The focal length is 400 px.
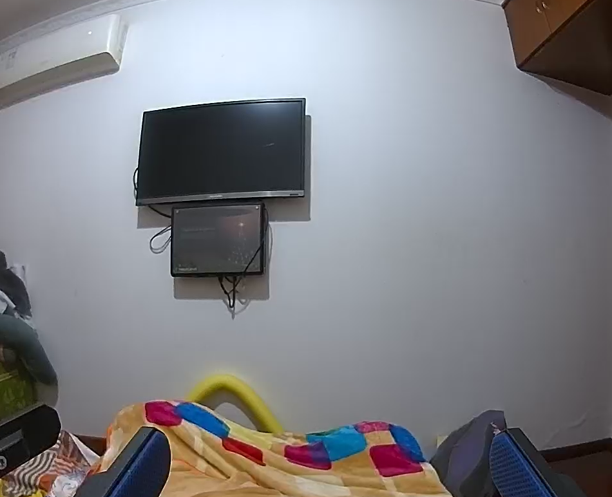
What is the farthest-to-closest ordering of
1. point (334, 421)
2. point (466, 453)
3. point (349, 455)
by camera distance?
point (334, 421), point (466, 453), point (349, 455)

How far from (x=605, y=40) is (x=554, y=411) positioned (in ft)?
5.94

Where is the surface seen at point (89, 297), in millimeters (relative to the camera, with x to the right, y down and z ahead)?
(-1007, 187, 1646)

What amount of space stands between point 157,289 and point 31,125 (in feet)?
4.04

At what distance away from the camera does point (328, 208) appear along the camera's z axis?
1.66m

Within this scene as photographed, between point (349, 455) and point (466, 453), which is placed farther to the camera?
point (466, 453)

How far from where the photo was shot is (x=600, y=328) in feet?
5.28

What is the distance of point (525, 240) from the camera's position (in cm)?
164.2

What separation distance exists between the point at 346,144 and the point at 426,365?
3.333 feet

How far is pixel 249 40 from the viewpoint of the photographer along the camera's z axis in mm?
1730

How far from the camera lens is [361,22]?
1733mm

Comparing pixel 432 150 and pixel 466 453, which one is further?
pixel 432 150

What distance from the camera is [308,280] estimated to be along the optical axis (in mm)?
1638

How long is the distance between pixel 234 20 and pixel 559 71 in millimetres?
1633

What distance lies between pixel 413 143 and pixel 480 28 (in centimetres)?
84.0

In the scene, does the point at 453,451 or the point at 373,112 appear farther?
the point at 373,112

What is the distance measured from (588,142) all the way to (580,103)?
23.5 cm

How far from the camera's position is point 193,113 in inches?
63.79

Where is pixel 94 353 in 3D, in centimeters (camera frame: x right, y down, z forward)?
(-99.5, 44.4, 162.4)

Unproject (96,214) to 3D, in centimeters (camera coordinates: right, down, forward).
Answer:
(-96.7, -19.4, 167.5)

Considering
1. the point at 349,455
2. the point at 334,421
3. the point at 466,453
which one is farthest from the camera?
the point at 334,421

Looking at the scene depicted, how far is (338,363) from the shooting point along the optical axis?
1.61 m

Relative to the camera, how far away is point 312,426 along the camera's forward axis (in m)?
1.59
